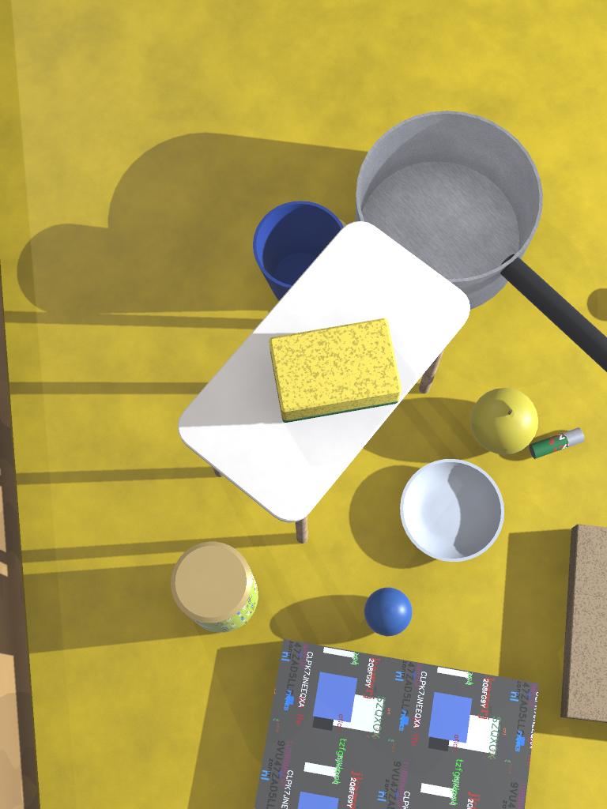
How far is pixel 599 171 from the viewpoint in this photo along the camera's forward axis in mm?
1160

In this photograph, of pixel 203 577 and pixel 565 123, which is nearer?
pixel 203 577

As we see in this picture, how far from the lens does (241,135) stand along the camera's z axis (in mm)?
1174

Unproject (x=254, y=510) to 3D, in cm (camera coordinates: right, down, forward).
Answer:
(-4.5, 9.9, 107.4)

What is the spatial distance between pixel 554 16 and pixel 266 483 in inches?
25.32

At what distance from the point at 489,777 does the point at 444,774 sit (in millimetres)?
38

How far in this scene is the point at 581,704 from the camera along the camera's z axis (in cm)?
100.0

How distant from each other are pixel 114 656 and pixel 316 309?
0.377m

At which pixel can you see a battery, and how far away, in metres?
(556, 442), 1.074 metres

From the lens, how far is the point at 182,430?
87.9 centimetres

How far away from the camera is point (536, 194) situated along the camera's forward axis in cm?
106.3

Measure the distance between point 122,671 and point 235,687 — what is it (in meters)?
0.103

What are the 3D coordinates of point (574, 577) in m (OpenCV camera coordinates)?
(0.242, 0.154, 1.029)

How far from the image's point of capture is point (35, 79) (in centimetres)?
119.2

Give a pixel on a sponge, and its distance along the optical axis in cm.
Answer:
(335, 370), 85.4 cm

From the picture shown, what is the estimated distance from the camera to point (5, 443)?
1.125 m

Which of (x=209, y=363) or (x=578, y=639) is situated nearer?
(x=578, y=639)

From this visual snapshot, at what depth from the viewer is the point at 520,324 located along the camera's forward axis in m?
1.119

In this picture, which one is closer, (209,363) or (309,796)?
(309,796)
